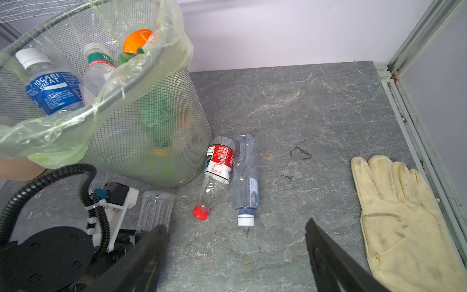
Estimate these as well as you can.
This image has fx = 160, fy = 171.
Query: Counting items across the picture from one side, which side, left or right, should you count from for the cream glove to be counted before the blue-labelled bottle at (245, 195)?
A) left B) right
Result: B
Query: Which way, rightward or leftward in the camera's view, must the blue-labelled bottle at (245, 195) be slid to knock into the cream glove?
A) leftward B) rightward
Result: B
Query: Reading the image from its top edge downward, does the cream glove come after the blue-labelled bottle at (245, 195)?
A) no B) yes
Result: B
